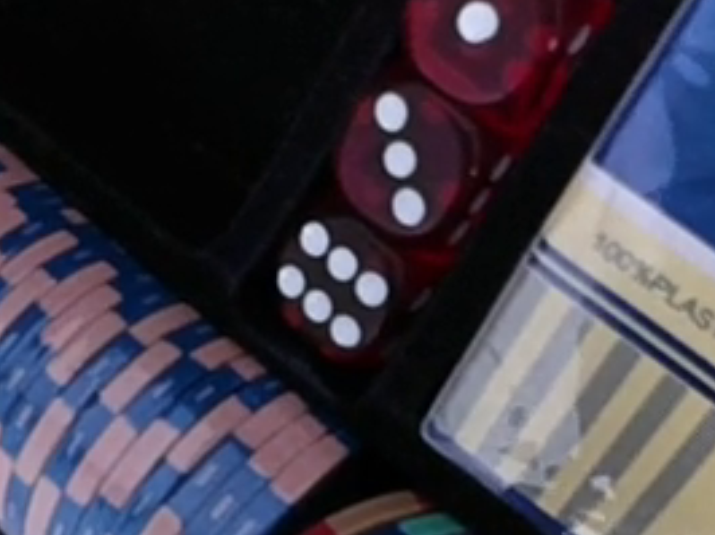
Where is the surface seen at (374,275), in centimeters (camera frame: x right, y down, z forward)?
(0.2, 0.1, 9.6)

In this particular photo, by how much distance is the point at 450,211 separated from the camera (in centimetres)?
9.0

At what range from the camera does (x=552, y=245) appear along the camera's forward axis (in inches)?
3.14

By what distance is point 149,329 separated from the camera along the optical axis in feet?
0.326

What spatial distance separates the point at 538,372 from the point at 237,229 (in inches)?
1.49

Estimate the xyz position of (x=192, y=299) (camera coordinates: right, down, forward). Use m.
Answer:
(-0.019, 0.003, 0.105)

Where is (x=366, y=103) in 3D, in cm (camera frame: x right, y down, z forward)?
(0.1, -1.7, 9.3)

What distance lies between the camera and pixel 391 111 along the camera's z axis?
9.0 cm

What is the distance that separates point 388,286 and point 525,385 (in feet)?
0.063

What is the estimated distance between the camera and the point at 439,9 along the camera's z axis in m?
0.086

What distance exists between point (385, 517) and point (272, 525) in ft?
0.038

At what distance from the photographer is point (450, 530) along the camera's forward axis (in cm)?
9.1

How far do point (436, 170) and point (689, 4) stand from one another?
0.099 ft

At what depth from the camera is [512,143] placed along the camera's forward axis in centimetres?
8.8

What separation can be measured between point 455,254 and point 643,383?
0.081 ft

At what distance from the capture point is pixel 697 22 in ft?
0.225

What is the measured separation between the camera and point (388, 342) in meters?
0.097
